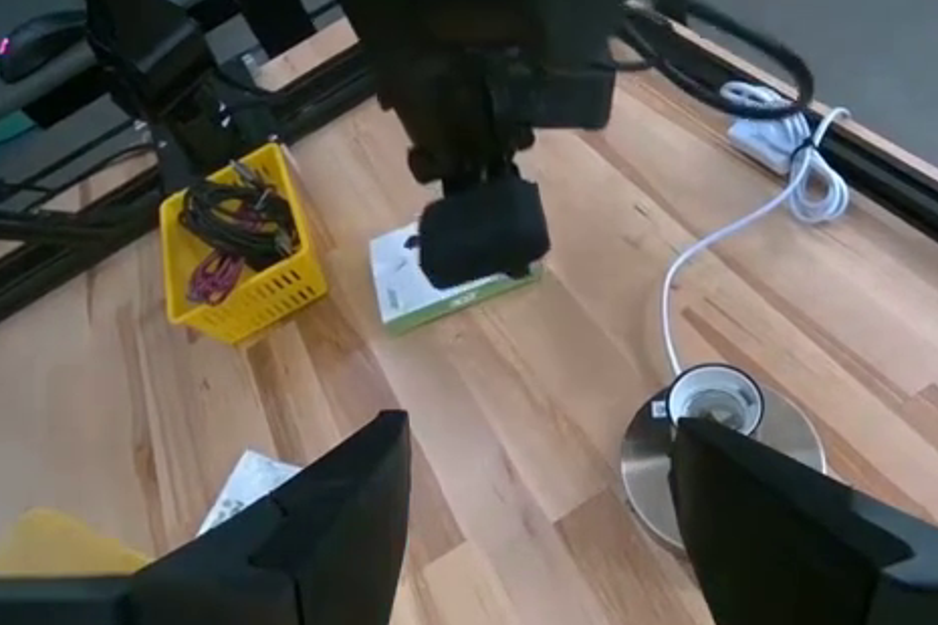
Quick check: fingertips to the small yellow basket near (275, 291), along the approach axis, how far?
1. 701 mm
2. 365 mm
2.
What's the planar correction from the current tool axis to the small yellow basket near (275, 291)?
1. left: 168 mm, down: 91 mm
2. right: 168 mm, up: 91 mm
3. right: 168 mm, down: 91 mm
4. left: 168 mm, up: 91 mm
1.
